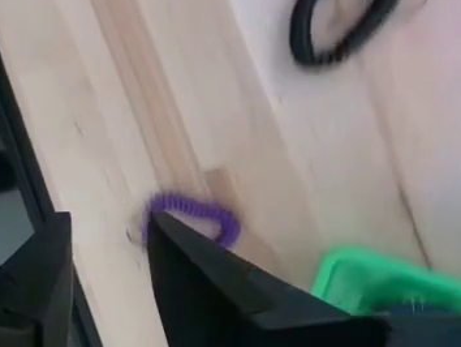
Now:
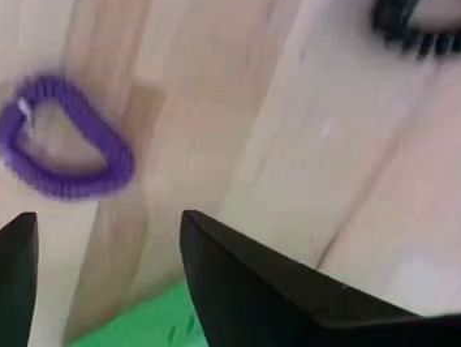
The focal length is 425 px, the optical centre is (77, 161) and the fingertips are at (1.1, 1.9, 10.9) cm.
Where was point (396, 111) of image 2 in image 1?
[361, 94]
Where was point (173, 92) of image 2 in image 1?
[229, 164]
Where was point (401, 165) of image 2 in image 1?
[396, 118]
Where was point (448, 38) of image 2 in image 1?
[343, 46]
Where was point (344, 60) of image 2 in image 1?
[305, 88]
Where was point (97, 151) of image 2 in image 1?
[212, 222]
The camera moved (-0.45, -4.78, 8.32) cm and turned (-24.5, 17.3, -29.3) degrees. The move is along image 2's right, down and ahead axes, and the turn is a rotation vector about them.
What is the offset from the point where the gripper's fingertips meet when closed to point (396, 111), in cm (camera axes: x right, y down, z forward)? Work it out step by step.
In image 1: (361, 94)
Lens distortion: small
Corrected for the turn = (361, 94) rotated by (24.5, -17.3, 29.3) degrees = (262, 35)
Parallax in x = 262 - 396 = -134 px
Pixels from centre = 262 - 77 = 185 px
Depth = (focal length × move right - pixels from centre × move ahead) / parallax = (425 × (-0.45) - 185 × 8.32) / (-134) = (-191.25 - 1539.2) / (-134) = -1730.45 / (-134) = 12.9 cm
Right of the camera = (x - centre x) × depth / focal length = (396 - 77) × 12.9 / 425 = 9.7 cm
Down from the camera = (y - centre y) × depth / focal length = (111 - 161) × 12.9 / 425 = -1.5 cm
Offset = (right, down, depth) - fingertips = (9.7, -1.5, 12.9) - (1.1, 1.9, 10.9) = (8.6, -3.4, 2.0) cm
Between the fingers? no
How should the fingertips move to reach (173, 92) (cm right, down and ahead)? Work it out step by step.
In image 1: (229, 164)
Lens distortion: small
Corrected for the turn = (229, 164) rotated by (24.5, -17.3, 29.3) degrees = (129, 29)
Parallax in y = 29 - 92 = -63 px
Pixels from centre = 29 - 161 = -132 px
Depth = (focal length × move down - pixels from centre × move ahead) / parallax = (425 × (-4.78) - (-132) × 8.32) / (-63) = (-2031.5 - (-1098.24)) / (-63) = -933.26 / (-63) = 14.8 cm
Right of the camera = (x - centre x) × depth / focal length = (173 - 77) × 14.8 / 425 = 3.3 cm
Down from the camera = (y - centre y) × depth / focal length = (92 - 161) × 14.8 / 425 = -2.4 cm
Offset = (right, down, depth) - fingertips = (3.3, -2.4, 14.8) - (1.1, 1.9, 10.9) = (2.2, -4.3, 3.9) cm
Between the fingers? no
